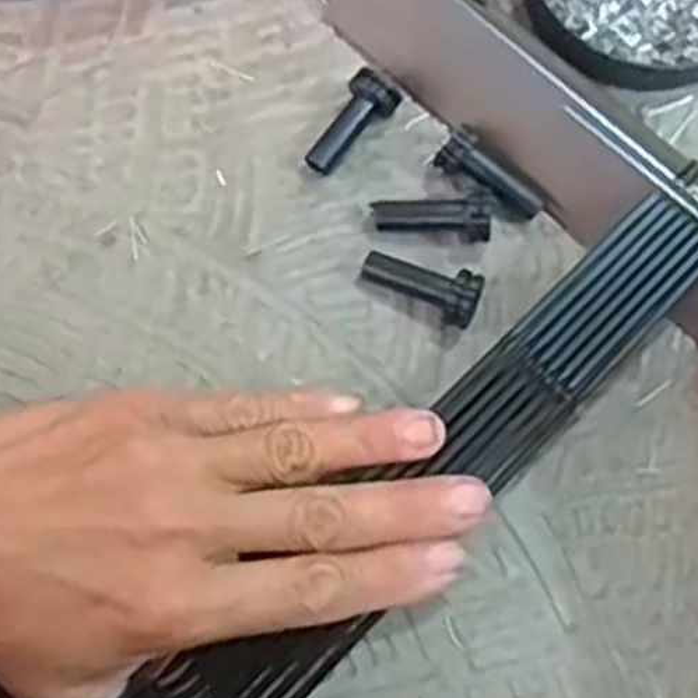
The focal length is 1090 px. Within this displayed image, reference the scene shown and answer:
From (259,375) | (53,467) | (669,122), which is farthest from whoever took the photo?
(669,122)

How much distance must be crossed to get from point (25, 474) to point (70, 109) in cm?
13.6

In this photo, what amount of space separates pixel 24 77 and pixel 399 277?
14.8cm

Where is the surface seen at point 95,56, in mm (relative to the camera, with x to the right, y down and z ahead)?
(-88, -102, 374)

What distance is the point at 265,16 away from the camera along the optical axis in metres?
0.38

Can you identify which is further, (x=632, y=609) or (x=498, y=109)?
(x=498, y=109)

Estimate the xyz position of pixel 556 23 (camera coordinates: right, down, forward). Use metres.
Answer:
(0.073, -0.114, 0.376)

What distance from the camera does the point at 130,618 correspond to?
28.1 centimetres

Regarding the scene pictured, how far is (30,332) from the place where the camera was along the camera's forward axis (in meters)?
0.34

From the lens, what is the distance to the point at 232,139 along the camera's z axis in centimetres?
36.7

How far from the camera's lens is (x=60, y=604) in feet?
0.94

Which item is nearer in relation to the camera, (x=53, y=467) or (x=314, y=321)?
(x=53, y=467)

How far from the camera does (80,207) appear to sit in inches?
14.05

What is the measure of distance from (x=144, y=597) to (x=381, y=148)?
168 millimetres

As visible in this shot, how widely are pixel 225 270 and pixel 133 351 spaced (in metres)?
0.04

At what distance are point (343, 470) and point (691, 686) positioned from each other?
0.385ft

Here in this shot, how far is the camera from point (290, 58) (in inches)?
14.84

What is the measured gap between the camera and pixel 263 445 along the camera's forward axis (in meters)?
0.31

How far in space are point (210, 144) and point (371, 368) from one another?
0.313 ft

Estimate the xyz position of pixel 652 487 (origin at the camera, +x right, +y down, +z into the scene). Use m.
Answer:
(0.092, 0.042, 0.333)

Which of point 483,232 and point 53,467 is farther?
point 483,232

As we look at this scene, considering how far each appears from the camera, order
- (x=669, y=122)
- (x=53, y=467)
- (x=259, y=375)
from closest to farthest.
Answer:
1. (x=53, y=467)
2. (x=259, y=375)
3. (x=669, y=122)

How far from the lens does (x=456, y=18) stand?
358 mm
